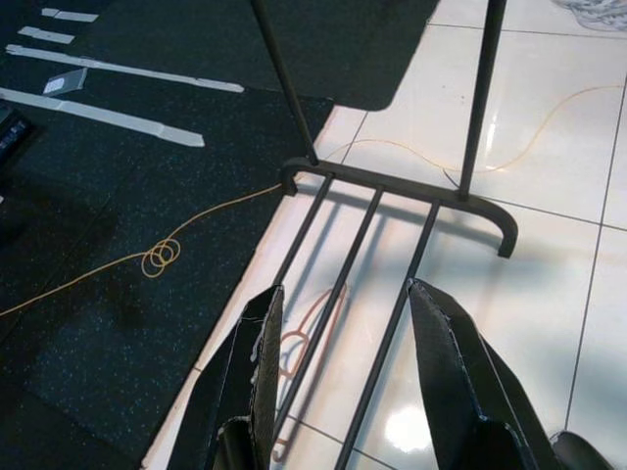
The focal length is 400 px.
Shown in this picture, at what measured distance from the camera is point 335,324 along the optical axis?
0.73 m

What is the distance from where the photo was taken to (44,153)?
110.4 centimetres

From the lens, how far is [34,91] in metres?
1.25

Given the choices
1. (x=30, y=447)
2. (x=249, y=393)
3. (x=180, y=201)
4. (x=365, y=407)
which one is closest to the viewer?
(x=249, y=393)

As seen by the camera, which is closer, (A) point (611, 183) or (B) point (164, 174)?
(A) point (611, 183)

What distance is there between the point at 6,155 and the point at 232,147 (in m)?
0.67

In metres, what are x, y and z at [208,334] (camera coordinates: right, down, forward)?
(-0.212, 0.191, 0.762)

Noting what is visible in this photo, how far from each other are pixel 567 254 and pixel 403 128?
431 mm

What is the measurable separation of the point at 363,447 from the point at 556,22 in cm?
107.4

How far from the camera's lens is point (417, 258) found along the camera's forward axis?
638 mm

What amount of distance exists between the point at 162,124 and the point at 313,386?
2.599ft

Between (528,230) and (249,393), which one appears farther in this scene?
(528,230)

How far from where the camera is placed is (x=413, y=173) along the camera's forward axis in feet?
2.80

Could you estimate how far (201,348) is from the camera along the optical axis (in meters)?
0.75

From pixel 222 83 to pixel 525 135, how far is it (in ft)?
2.55

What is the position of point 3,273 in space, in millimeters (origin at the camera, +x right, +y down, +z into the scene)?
(-737, 91, 927)

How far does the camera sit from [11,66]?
1.35 meters

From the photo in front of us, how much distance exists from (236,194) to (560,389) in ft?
2.34

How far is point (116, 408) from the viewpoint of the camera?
2.372ft

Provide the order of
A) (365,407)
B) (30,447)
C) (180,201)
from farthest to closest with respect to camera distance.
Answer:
1. (180,201)
2. (30,447)
3. (365,407)

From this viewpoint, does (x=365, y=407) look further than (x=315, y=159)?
No

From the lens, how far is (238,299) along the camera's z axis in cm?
79.1

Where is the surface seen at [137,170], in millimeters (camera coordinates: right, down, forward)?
(-458, -162, 1005)
